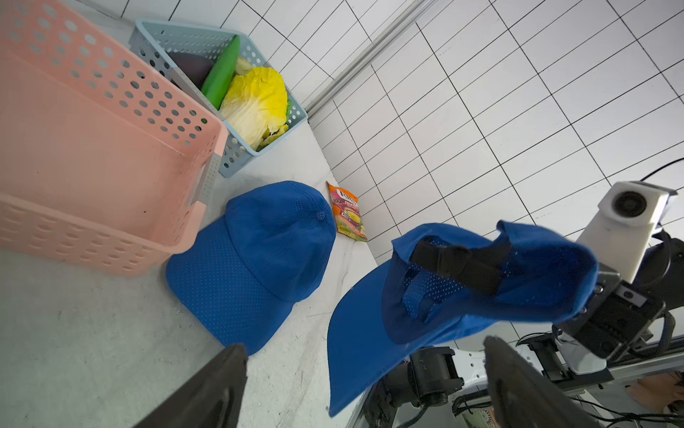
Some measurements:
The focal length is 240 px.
Q: In the real world, how wide is the blue perforated baseball cap located at [253, 265]?
A: about 6.6 inches
Q: Out of the candy bag and the blue perforated baseball cap located at [253, 265], which is closer in?
A: the blue perforated baseball cap
Q: The blue perforated baseball cap located at [253, 265] — real length?
A: about 9.3 inches
Q: How far off is the pink basket from whoever took this picture?
A: about 11.3 inches
